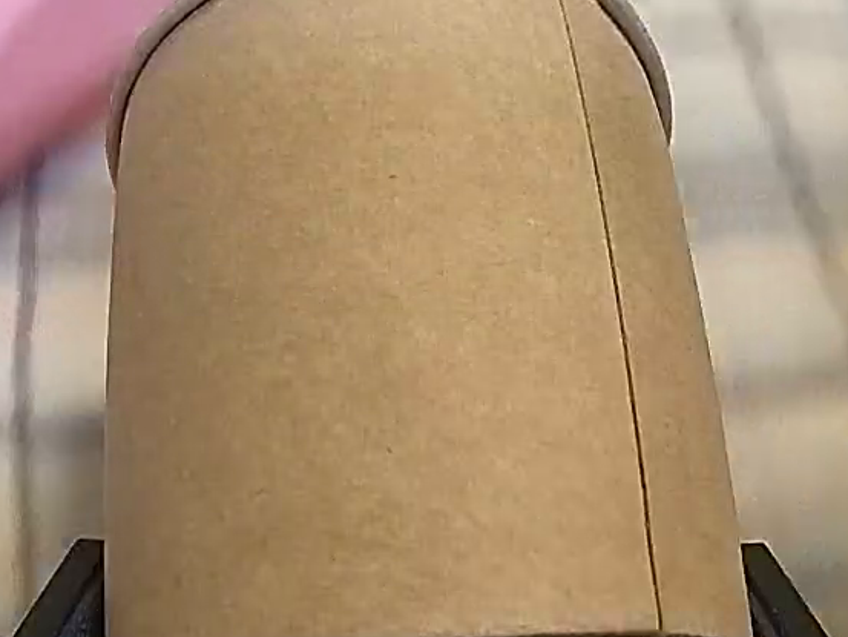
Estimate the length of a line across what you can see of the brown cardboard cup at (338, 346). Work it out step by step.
Real size ~ 6.7 cm
Opposite edges: (107, 372), (698, 306)
Apparent size = sqrt((698 - 107)**2 + (372 - 306)**2) = 595 px
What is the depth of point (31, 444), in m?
0.19
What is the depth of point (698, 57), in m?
0.23
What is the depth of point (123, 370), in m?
0.10
